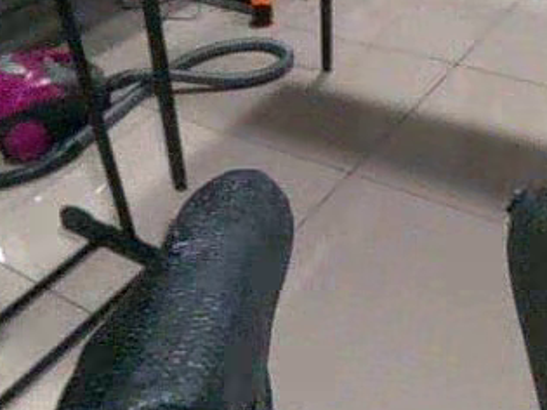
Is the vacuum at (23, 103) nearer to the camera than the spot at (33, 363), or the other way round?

The spot at (33, 363).

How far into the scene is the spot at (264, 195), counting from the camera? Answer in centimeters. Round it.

Roughly 10 cm.

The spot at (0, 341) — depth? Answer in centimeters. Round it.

Roughly 114 cm.

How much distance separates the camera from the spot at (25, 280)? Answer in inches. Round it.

Roughly 48 in.

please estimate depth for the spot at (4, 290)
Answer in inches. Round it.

Roughly 48 in.

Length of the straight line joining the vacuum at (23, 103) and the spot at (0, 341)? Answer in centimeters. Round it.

Roughly 50 cm.

